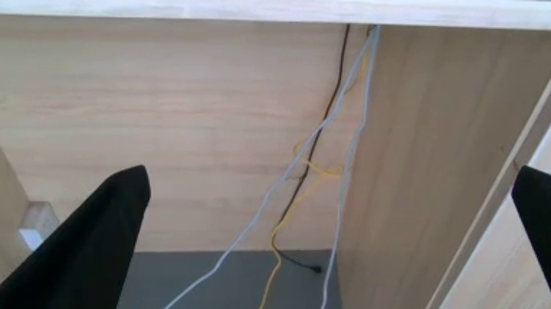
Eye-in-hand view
(1) Can you tell me which is farther away, the spot at (327, 183) or the spot at (225, 75)?
Solution: spot at (327, 183)
(2) What is the depth value of the spot at (262, 207)? [centimeters]
Solution: 112.2
(3) Estimate the distance from the camera to the spot at (535, 98). [centimeters]
Solution: 37.0
(4) What's the depth of the spot at (147, 69) in this frame? [centimeters]
Solution: 88.1
(5) depth of the spot at (377, 206)
[centimeters]
Solution: 82.5
(6) What depth would a depth sensor at the camera report for the spot at (154, 72)? [centimeters]
Solution: 88.6
